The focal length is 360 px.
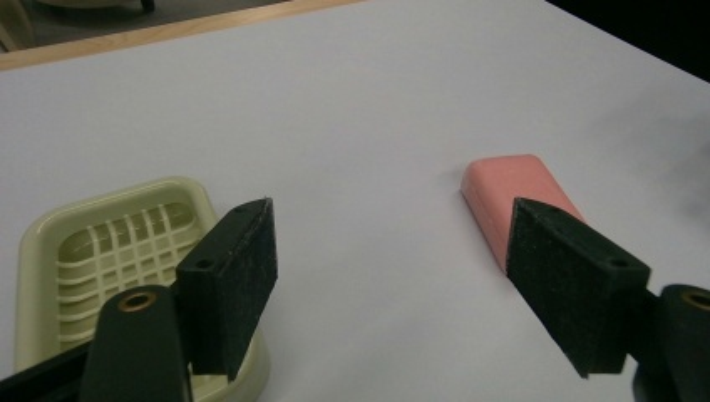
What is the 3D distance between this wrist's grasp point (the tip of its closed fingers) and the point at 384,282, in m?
0.100

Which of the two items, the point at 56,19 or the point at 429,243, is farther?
the point at 56,19

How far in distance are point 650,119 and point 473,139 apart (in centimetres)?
17.7

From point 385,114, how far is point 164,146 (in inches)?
6.66

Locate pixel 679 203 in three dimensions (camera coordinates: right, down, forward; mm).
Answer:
(235, 2, 262)

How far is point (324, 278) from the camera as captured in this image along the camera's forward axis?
0.204 metres

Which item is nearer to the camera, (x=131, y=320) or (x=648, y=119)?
(x=131, y=320)

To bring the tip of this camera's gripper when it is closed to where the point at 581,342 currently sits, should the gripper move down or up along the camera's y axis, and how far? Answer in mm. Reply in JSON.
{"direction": "down", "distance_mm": 21}

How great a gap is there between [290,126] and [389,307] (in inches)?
6.24

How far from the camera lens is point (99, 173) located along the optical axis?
0.782ft

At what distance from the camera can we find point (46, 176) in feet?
0.765

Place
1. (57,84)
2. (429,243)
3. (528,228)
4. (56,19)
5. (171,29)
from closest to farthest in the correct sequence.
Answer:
(528,228) < (429,243) < (57,84) < (171,29) < (56,19)

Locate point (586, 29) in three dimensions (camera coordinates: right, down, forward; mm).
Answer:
(277, -206, 430)

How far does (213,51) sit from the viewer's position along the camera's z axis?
339 millimetres

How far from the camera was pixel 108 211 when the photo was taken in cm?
19.0

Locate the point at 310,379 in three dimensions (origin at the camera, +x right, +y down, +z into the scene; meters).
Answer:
(-0.021, 0.084, 0.171)

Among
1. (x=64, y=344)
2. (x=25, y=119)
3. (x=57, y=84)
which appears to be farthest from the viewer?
(x=57, y=84)

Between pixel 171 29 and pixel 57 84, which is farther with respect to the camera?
pixel 171 29

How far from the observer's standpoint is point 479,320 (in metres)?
0.195

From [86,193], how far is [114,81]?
124 mm

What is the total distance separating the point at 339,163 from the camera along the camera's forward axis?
0.261m

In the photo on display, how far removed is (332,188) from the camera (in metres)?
0.246

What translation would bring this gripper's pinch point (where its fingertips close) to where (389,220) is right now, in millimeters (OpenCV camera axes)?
(12, 5, 120)

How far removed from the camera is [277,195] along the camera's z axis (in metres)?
0.238

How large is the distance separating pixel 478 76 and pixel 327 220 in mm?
222

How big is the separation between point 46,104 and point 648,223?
1.470 feet

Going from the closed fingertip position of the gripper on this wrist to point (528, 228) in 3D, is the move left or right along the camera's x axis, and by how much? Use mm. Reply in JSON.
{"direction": "right", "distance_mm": 34}
